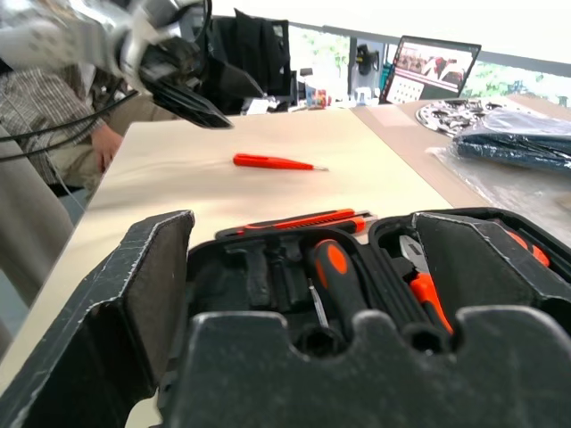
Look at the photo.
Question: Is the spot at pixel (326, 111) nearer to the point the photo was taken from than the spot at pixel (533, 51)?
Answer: Yes.

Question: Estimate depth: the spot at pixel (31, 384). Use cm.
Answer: I'd estimate 4.9 centimeters.

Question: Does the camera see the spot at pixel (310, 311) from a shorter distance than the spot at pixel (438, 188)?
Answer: Yes.

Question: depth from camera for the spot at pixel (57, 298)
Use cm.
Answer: Depth: 27.5 centimeters.

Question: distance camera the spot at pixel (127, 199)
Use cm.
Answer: Depth: 40.0 centimeters.

